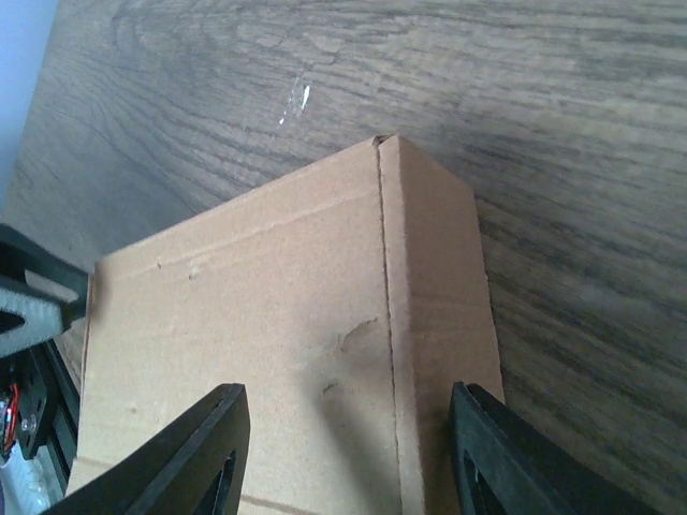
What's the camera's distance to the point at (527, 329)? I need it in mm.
124 mm.
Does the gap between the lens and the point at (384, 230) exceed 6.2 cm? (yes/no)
Yes.
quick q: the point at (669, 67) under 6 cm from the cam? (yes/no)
No.
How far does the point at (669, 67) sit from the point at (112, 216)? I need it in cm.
34.3 cm.
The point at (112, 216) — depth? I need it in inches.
12.8 in.
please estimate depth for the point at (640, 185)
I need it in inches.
4.3 in.
